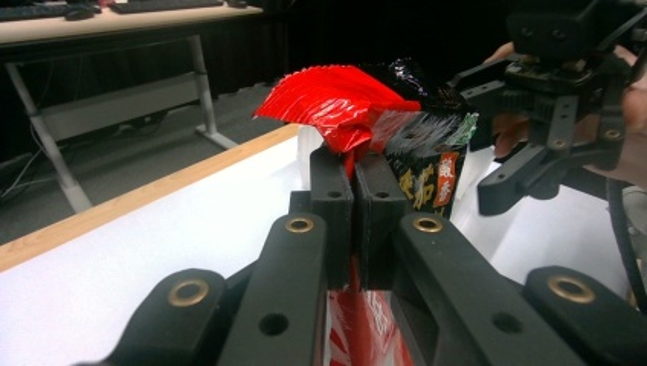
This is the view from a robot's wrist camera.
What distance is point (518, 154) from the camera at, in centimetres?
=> about 17.4 cm
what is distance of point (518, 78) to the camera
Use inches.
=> about 8.7 in
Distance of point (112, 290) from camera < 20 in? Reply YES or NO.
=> YES
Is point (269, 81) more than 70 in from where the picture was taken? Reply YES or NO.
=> YES
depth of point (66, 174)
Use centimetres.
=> about 147.9 cm
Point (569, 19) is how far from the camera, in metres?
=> about 0.185 m
